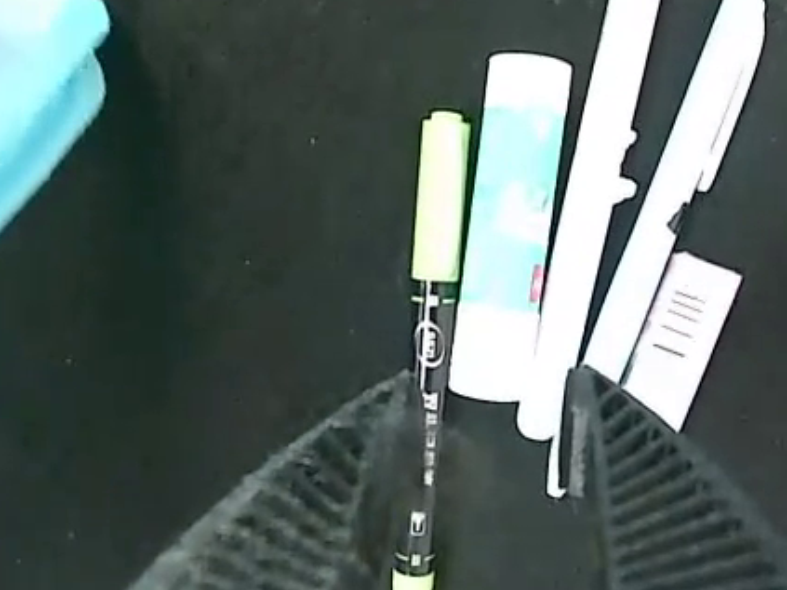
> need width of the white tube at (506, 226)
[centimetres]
2.0 centimetres
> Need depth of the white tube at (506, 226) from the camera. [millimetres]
199 millimetres
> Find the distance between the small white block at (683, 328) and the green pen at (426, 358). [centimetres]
6.7 centimetres
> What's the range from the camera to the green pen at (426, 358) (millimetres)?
207 millimetres
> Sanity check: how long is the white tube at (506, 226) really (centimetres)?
8.3 centimetres
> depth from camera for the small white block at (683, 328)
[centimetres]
21.9 centimetres
